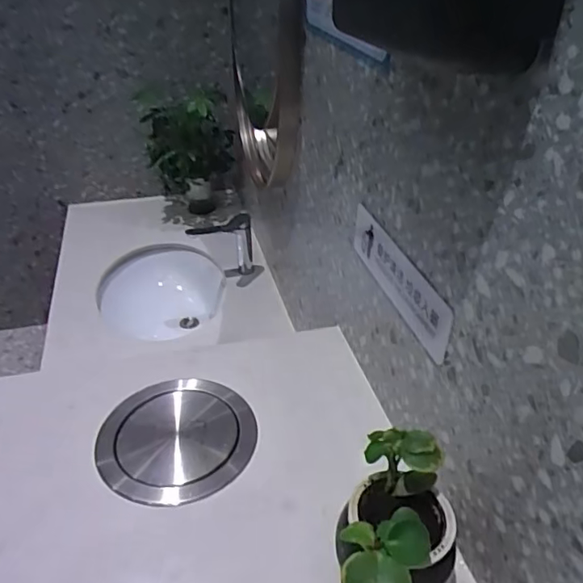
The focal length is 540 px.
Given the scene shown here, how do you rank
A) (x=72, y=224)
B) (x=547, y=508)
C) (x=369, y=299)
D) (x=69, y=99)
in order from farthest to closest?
(x=72, y=224), (x=69, y=99), (x=369, y=299), (x=547, y=508)

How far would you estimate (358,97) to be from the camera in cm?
77.8

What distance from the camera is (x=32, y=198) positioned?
5.790 ft

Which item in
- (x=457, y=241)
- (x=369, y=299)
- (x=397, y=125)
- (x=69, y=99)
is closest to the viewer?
(x=457, y=241)

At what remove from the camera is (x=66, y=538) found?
0.656 meters

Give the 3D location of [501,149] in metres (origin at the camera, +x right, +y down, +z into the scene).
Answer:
(0.188, -0.127, 0.480)

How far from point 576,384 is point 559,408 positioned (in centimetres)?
3.4

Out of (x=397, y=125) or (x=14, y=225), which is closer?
(x=397, y=125)

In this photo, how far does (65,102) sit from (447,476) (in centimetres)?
154.5

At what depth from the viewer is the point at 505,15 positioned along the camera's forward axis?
769 millimetres

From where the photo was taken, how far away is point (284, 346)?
3.104 ft

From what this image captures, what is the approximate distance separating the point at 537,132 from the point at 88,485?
67.3 centimetres

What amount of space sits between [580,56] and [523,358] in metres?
0.248

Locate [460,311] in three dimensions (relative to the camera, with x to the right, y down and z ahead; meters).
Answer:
(0.183, 0.021, 0.578)

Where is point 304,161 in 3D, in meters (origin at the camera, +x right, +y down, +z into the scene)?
(0.026, -0.255, 1.052)

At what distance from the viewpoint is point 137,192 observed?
5.993ft

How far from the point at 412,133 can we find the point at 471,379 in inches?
11.48

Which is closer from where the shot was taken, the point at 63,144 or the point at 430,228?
the point at 430,228

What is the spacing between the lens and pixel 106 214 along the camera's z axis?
1817 mm

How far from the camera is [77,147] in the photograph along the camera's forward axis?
1.716 meters

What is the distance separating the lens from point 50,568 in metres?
0.625

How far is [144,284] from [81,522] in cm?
103.7

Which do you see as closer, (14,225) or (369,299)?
(369,299)
